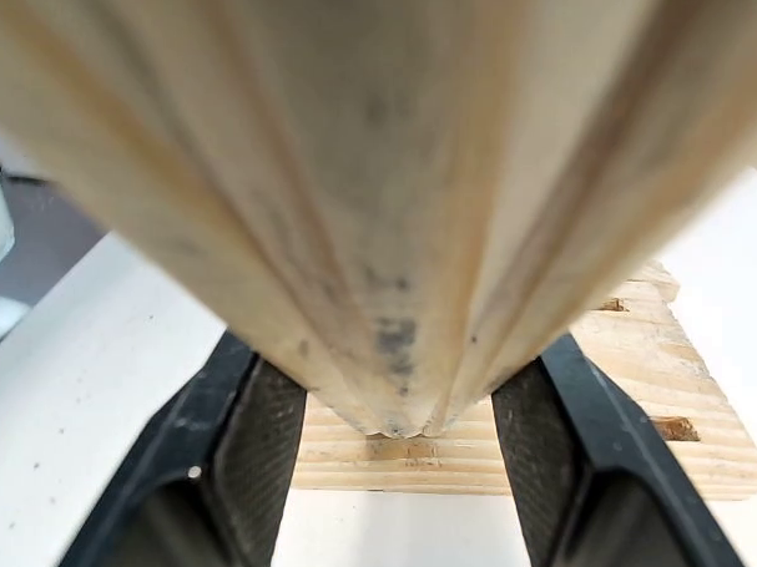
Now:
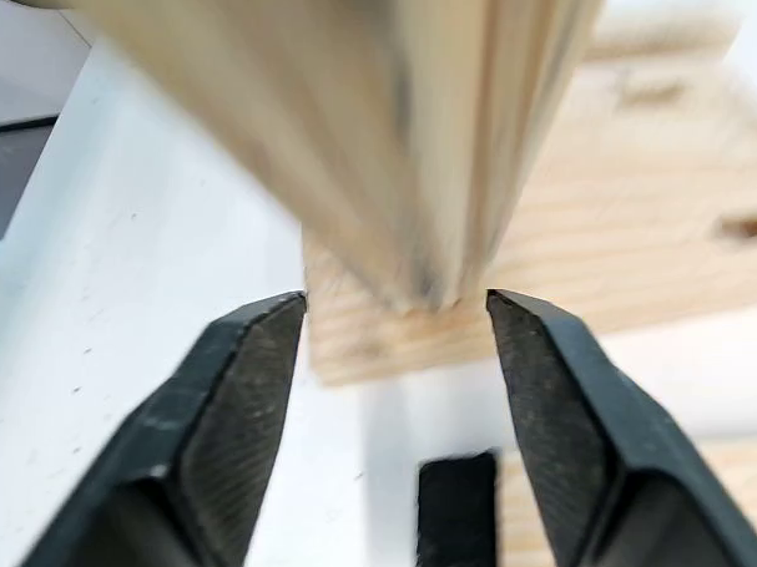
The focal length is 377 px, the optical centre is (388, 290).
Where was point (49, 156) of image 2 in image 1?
[100, 249]
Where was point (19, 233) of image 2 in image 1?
[48, 308]
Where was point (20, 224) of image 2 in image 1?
[52, 301]
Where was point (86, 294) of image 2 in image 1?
[82, 376]
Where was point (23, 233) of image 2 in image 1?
[51, 309]
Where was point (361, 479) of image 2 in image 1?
out of view
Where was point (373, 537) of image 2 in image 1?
out of view
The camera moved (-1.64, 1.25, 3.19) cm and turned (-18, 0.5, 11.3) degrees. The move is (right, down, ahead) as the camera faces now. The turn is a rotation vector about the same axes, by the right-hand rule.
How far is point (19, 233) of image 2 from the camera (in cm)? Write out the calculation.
In image 1: (48, 308)
Lens distortion: small
Without the rotation = (48, 308) rotated by (18, -0.5, -11.3) degrees = (38, 257)
Shift in y = 257 - 233 = 24 px
Pixels from centre = 257 - 290 = -33 px
Depth = (focal length * move down - pixels from centre * move ahead) / shift = (377 * 1.25 - (-33) * 3.19) / 24 = (471.25 - (-105.27)) / 24 = 576.52 / 24 = 24.0 cm
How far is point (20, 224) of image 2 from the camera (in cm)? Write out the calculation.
In image 1: (52, 301)
Lens distortion: small
Without the rotation = (52, 301) rotated by (18, -0.5, -11.3) degrees = (39, 249)
Shift in y = 249 - 224 = 25 px
Pixels from centre = 249 - 290 = -41 px
Depth = (focal length * move down - pixels from centre * move ahead) / shift = (377 * 1.25 - (-41) * 3.19) / 25 = (471.25 - (-130.79)) / 25 = 602.04 / 25 = 24.1 cm
